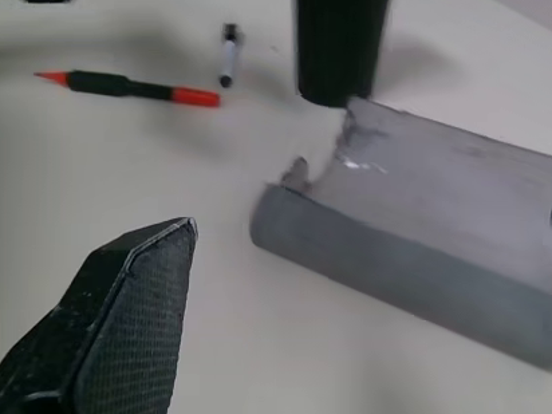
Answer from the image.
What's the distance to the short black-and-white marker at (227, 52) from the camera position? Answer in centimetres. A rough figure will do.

Approximately 43 cm.

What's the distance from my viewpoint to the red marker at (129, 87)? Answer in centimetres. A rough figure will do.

38 cm, roughly.

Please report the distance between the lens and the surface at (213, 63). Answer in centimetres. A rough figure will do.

Roughly 43 cm.

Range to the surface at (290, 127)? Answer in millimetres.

357 mm.

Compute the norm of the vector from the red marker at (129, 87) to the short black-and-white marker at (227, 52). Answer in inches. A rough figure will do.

Looks like 4 in.

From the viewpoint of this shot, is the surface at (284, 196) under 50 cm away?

yep

